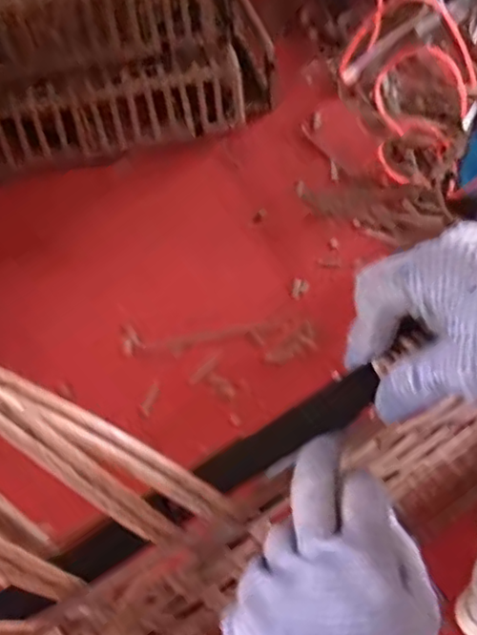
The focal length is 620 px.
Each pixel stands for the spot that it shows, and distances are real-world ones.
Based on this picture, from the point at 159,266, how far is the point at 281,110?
1.782 ft

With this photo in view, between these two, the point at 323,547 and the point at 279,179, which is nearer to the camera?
the point at 323,547

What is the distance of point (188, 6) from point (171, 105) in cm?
17.9

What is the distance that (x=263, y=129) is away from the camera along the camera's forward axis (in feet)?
4.847

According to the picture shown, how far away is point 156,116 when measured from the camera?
140.1 centimetres

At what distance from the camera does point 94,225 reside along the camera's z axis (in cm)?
119.5

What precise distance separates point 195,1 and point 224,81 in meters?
0.150

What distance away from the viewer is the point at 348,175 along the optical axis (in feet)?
4.459

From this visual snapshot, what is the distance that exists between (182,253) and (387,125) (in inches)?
20.74

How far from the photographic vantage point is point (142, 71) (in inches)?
52.95

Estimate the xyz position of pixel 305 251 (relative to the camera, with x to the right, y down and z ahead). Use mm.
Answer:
(135, -120, 1239)

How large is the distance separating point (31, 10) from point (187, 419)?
0.797 meters

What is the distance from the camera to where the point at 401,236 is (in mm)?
1232

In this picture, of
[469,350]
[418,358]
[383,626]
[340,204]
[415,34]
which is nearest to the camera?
[383,626]

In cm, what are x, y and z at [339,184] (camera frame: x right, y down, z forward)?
(21.3, -26.4, 133.8)

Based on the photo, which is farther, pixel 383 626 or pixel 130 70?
pixel 130 70

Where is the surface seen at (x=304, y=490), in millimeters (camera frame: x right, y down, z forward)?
(27, 71, 243)

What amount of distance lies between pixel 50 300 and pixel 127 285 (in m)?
0.141

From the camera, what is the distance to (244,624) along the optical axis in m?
0.228

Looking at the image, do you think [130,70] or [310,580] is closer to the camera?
[310,580]

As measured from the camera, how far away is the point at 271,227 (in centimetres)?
129.5

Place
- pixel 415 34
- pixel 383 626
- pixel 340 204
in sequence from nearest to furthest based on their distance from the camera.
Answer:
1. pixel 383 626
2. pixel 340 204
3. pixel 415 34

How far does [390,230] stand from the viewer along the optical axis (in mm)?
1239
